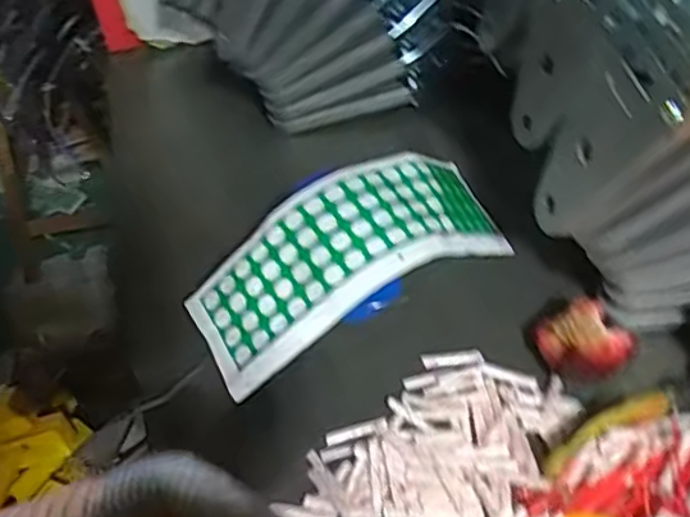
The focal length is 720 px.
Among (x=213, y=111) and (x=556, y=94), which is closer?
(x=556, y=94)

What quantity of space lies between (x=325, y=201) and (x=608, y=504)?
7.86 inches

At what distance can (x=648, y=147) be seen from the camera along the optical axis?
29.2cm

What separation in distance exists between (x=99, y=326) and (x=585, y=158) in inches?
48.95

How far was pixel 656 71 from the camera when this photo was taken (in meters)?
0.29

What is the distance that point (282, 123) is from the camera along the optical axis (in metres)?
0.51

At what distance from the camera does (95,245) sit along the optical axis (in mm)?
1448

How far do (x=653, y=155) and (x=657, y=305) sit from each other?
4.80 inches

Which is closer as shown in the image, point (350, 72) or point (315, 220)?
point (315, 220)

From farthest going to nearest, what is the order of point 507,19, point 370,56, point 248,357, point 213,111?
1. point 213,111
2. point 370,56
3. point 507,19
4. point 248,357

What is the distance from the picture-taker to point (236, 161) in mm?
793

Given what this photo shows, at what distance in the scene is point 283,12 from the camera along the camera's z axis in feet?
1.40

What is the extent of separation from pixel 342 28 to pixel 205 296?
19.0 cm

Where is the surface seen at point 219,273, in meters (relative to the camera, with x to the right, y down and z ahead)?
(-0.068, 0.008, 0.391)

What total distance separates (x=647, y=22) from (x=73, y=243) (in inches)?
51.77

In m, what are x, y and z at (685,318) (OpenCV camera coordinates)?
(0.184, 0.032, 0.390)

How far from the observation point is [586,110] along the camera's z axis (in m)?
0.34

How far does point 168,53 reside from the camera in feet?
1.93

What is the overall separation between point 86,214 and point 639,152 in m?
1.43

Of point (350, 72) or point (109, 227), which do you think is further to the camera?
point (109, 227)

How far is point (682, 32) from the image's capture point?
0.27 m

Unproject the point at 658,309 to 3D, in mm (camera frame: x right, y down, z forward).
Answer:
(169, 27, 390)

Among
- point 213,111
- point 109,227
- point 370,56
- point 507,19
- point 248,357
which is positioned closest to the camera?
point 248,357
